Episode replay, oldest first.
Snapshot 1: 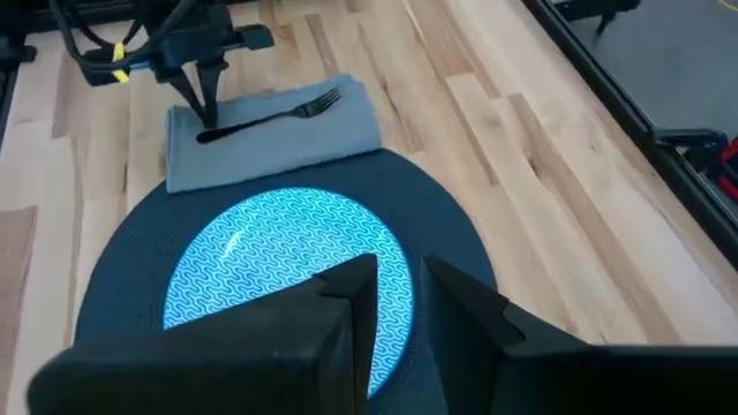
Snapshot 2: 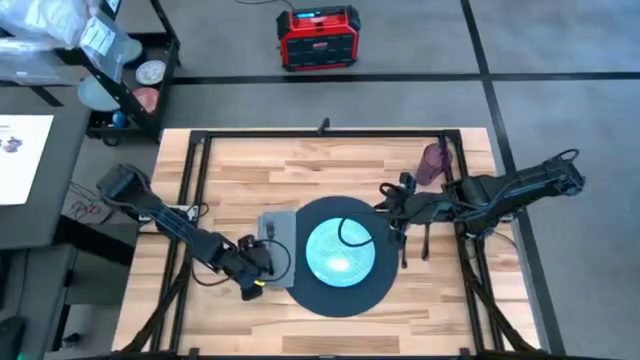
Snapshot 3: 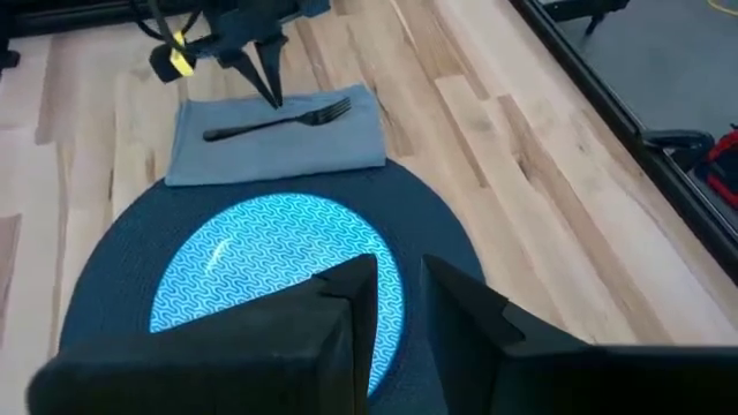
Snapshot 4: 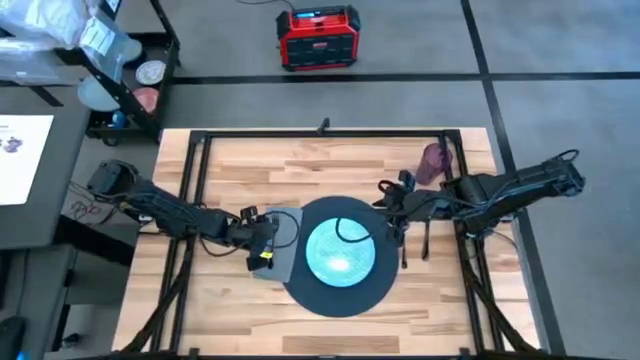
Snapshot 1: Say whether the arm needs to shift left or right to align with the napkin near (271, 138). Left
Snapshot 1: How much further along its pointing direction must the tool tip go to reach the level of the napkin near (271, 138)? 0.339 meters
